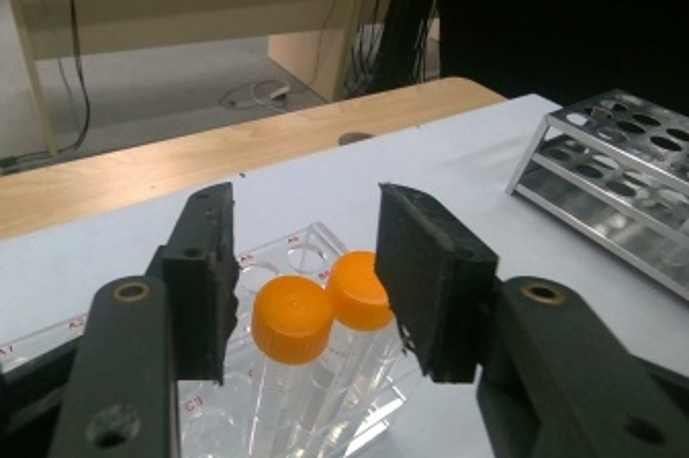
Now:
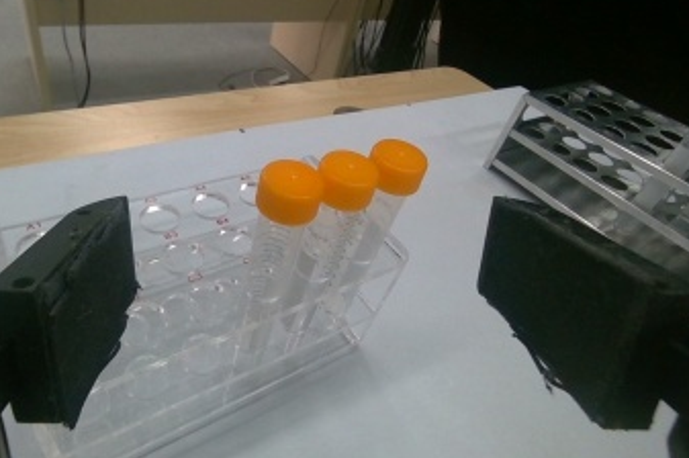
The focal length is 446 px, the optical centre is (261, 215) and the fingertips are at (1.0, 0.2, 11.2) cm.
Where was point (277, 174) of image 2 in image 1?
[275, 301]
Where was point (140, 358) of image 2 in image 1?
out of view
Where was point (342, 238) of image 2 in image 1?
[362, 357]
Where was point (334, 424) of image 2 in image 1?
out of view
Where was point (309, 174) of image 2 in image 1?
[315, 296]
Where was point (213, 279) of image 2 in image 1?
[216, 406]
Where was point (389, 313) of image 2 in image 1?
[420, 396]
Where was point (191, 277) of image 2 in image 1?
[189, 404]
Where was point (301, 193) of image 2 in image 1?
[304, 328]
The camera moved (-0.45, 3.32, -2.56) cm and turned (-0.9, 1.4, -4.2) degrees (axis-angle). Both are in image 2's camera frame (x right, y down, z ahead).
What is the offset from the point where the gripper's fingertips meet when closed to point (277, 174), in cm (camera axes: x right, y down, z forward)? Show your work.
Same point in image 1: (275, 301)
Lens distortion: small
With the camera's turn undone = (275, 301) rotated by (0.9, -1.4, 4.2) degrees = (258, 294)
Parallax in y = 294 - 174 = 120 px
Pixels from centre = 294 - 215 = 79 px
Depth = (focal length · move down - pixels from centre · move ahead) / parallax = (446 · 3.32 - 79 · (-2.56)) / 120 = (1480.72 - (-202.24)) / 120 = 1682.96 / 120 = 14.0 cm
Right of the camera = (x - centre x) · depth / focal length = (277 - 261) · 14.0 / 446 = 0.5 cm
Down from the camera = (y - centre y) · depth / focal length = (174 - 215) · 14.0 / 446 = -1.3 cm
Offset = (right, down, depth) - fingertips = (0.5, -1.3, 14.0) - (1.0, 0.2, 11.2) = (-0.5, -1.5, 2.8) cm
Is that point where the fingertips would close? no
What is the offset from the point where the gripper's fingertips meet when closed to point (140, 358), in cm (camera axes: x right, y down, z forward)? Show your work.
Same point in image 1: out of view, so can't triangulate
Depth by eye ≈ 14.9 cm
Right of the camera = (x - centre x) · depth / focal length = (140 - 261) · 14.9 / 446 = -4.0 cm
Down from the camera = (y - centre y) · depth / focal length = (358 - 215) · 14.9 / 446 = 4.8 cm
Offset = (right, down, depth) - fingertips = (-4.0, 4.8, 14.9) - (1.0, 0.2, 11.2) = (-5.0, 4.6, 3.7) cm
Is that point where the fingertips would close? no
